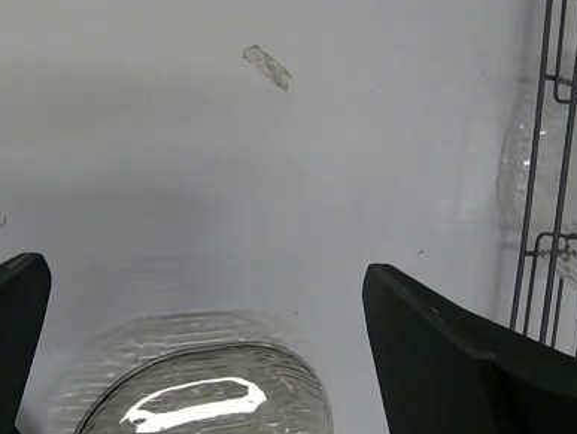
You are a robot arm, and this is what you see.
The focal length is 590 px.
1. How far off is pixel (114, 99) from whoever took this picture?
25.4 centimeters.
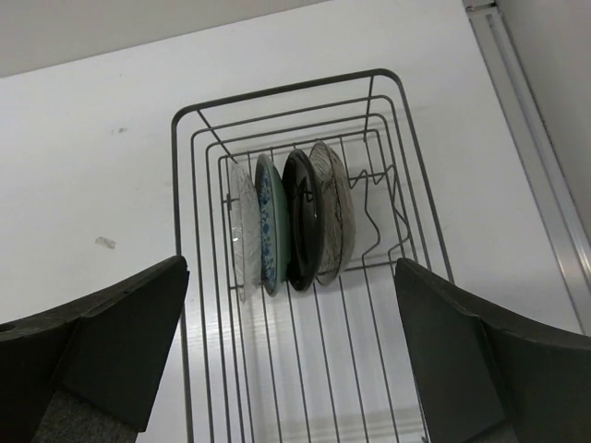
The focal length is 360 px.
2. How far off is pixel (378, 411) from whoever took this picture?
39.3 centimeters.
